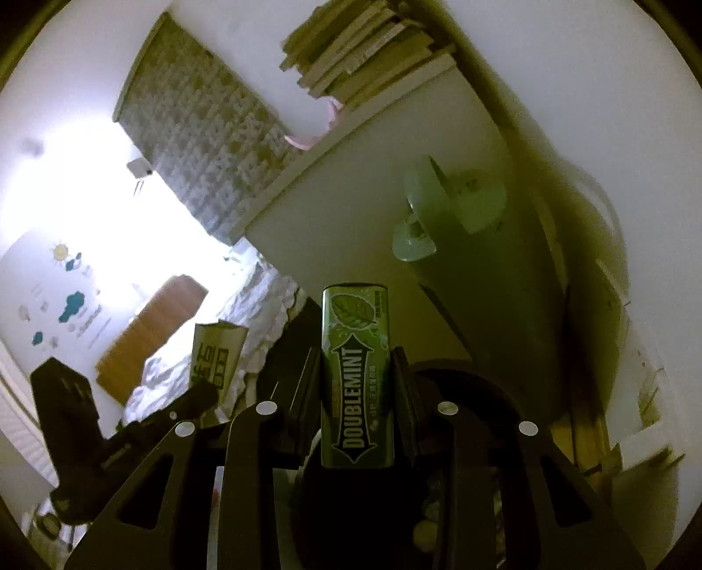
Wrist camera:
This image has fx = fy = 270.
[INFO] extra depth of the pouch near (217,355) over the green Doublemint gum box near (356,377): 9.6cm
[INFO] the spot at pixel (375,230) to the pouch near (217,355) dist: 40.0cm
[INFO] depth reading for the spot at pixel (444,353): 72.5cm
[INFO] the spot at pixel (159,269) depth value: 252.9cm
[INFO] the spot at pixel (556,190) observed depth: 30.8cm
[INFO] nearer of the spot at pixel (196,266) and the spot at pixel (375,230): the spot at pixel (375,230)
